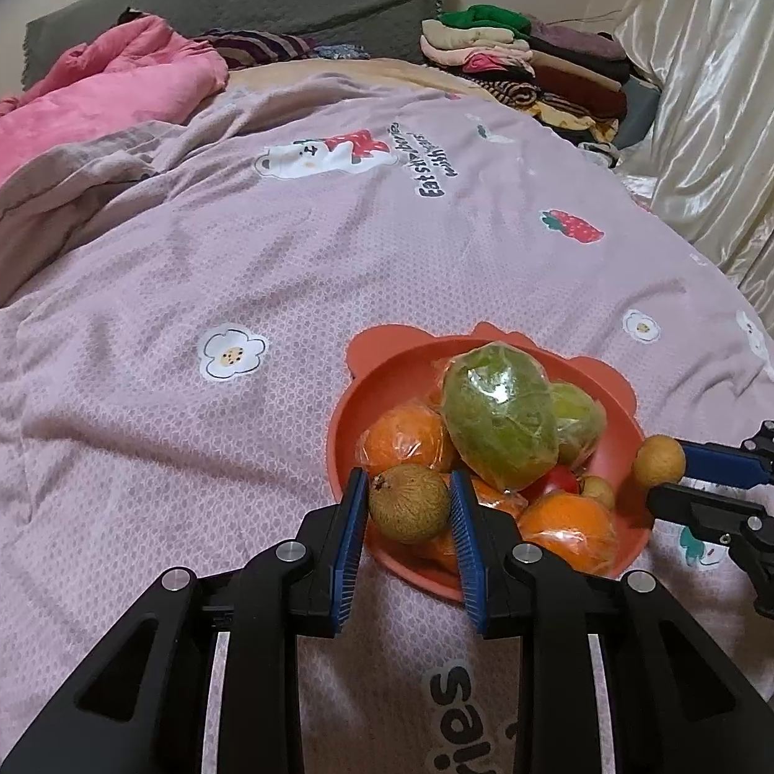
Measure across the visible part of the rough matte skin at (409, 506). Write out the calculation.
Real size ≈ 2.5 cm
Endpoints: (409, 463), (409, 545)
Size in the image = 545 - 463 = 82 px
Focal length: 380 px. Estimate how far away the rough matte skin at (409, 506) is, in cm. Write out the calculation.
Distance from the camera = focal length · real size / size in the image = 380 · 2.5 / 82 = 11.6 cm
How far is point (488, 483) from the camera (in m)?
0.133
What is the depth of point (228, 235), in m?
0.222
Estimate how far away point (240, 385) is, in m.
0.164
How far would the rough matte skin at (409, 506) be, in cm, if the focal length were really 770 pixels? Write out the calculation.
Distance from the camera = focal length · real size / size in the image = 770 · 2.5 / 82 = 23.5 cm
